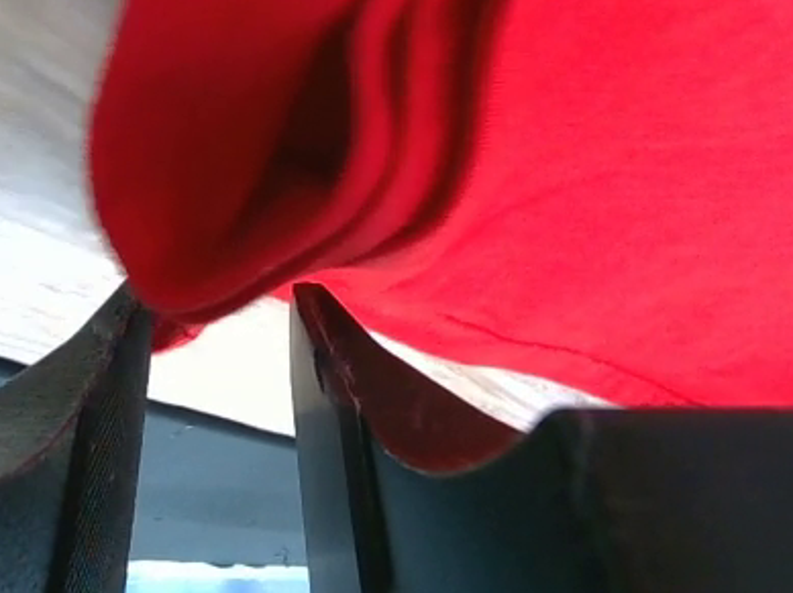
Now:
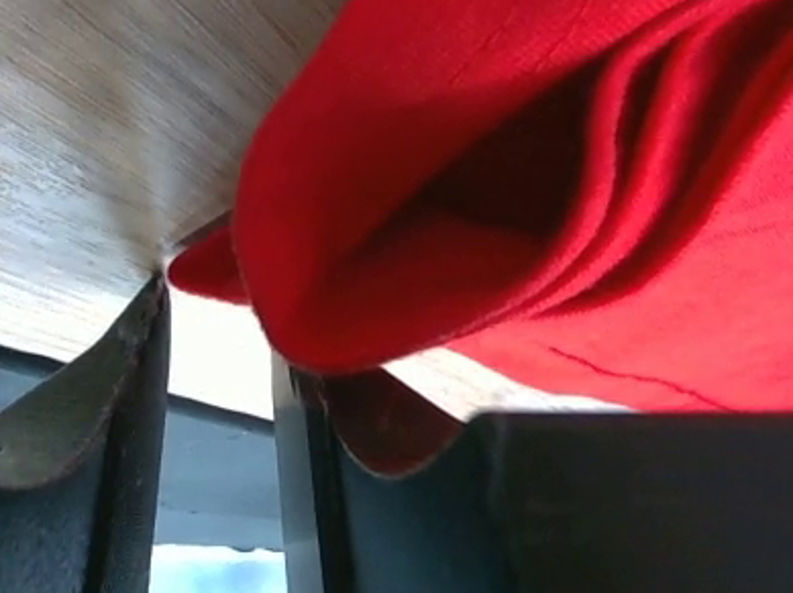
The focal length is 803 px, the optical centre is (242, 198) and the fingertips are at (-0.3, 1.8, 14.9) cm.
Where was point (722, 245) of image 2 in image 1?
[565, 197]
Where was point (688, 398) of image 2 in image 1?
[604, 368]
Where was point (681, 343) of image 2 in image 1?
[571, 305]
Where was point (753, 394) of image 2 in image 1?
[670, 360]
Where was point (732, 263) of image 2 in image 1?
[584, 216]
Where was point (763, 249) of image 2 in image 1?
[606, 201]
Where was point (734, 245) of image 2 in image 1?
[577, 196]
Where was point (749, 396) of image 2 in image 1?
[668, 363]
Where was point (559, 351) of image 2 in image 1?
[456, 319]
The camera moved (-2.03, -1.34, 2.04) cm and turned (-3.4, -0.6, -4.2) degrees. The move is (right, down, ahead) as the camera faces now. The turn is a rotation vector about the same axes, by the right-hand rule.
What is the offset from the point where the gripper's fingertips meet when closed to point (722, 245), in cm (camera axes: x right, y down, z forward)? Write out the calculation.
Match in image 1: (565, 197)
Lens distortion: small
Corrected for the turn = (565, 197) rotated by (3.4, 0.6, 4.2) degrees = (576, 173)
Disparity in x = 576 − 722 = -146 px
Pixels from centre = 576 − 242 = 334 px
Depth = (focal length × move right − pixels from centre × move ahead) / disparity = (803 × (-2.03) − 334 × 2.04) / (-146) = (-1630.09 − 681.36) / (-146) = -2311.45 / (-146) = 15.8 cm
Right of the camera ≈ 9.6 cm
Down from the camera ≈ 0.9 cm
From the fingertips = (right, down, depth) − fingertips = (9.6, 0.9, 15.8) − (-0.3, 1.8, 14.9) = (9.9, -0.9, 0.9) cm
Would the fingertips close on that exact spot? no
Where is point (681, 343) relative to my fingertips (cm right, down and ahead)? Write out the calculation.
Match in image 1: (571, 305)
Lens distortion: small
Corrected for the turn = (571, 305) rotated by (3.4, 0.6, 4.2) degrees = (572, 281)
Disparity in x = 572 − 681 = -109 px
Pixels from centre = 572 − 242 = 330 px
Depth = (focal length × move right − pixels from centre × move ahead) / disparity = (803 × (-2.03) − 330 × 2.04) / (-109) = (-1630.09 − 673.2) / (-109) = -2303.29 / (-109) = 21.1 cm
Right of the camera ≈ 11.7 cm
Down from the camera ≈ 3.9 cm
From the fingertips = (right, down, depth) − fingertips = (11.7, 3.9, 21.1) − (-0.3, 1.8, 14.9) = (12.0, 2.1, 6.2) cm
Would the fingertips close on that exact spot? no
